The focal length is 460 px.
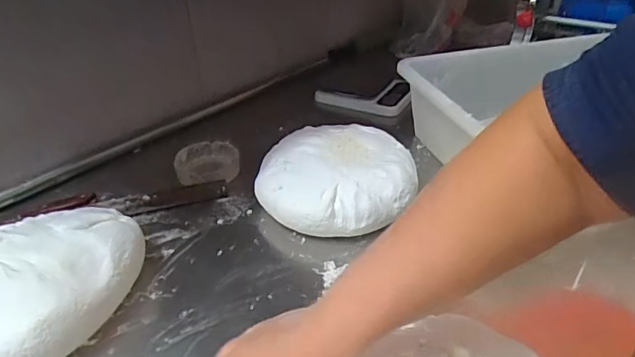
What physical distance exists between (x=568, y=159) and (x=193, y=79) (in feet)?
2.778

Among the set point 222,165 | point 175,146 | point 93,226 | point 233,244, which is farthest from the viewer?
point 175,146

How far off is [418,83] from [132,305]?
52.7cm

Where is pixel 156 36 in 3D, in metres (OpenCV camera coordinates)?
(-0.313, -0.276, 0.899)

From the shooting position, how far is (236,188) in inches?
28.90

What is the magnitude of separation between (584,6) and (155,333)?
3.969 ft

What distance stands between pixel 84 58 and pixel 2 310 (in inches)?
23.99

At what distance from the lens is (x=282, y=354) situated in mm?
295

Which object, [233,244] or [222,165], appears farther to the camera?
[222,165]

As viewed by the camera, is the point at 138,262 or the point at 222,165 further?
the point at 222,165

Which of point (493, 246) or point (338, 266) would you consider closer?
point (493, 246)

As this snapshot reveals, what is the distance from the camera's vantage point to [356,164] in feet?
2.216

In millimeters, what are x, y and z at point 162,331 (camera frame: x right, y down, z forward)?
(-173, 170, 515)

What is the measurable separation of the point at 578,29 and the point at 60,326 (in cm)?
124.7

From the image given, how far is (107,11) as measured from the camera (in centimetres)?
83.7

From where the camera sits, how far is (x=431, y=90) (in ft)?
2.315

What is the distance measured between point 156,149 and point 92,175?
0.124 metres

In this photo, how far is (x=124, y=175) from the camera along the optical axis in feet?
2.714

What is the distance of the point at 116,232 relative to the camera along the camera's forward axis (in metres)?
0.547

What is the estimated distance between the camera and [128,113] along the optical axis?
1038 mm

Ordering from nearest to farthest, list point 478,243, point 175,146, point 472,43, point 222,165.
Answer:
point 478,243
point 222,165
point 175,146
point 472,43

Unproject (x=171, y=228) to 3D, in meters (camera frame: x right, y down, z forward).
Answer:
(-0.209, 0.072, 0.663)

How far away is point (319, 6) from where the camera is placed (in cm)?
121.3
